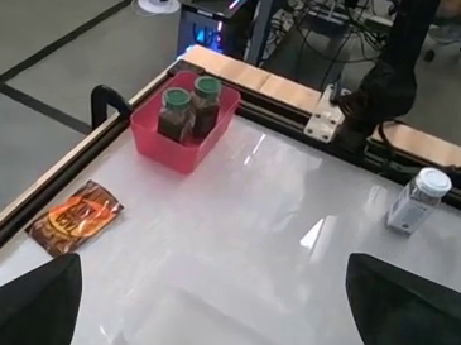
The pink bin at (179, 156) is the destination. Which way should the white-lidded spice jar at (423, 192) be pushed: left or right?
left
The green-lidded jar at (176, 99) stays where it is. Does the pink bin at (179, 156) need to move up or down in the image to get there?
up
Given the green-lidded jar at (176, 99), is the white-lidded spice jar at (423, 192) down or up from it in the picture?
down
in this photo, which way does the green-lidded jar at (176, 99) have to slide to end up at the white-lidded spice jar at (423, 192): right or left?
right
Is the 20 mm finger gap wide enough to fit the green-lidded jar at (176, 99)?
no
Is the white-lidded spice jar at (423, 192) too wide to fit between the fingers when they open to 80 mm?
no
